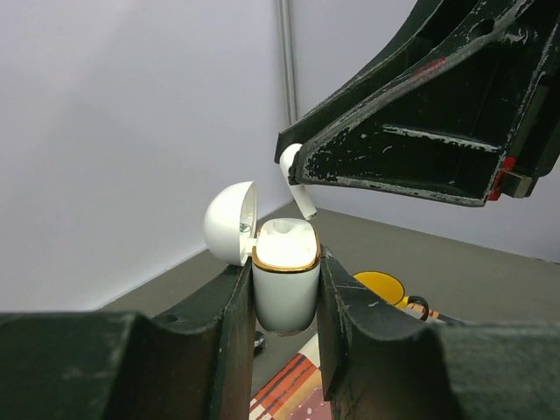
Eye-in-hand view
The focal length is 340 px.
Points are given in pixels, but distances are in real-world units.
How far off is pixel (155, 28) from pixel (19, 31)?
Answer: 229 mm
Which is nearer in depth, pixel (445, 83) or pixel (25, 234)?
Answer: pixel (445, 83)
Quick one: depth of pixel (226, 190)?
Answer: 124 mm
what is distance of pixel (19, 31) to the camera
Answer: 513 mm
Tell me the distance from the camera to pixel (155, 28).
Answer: 665 mm
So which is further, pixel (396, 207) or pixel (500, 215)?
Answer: pixel (396, 207)
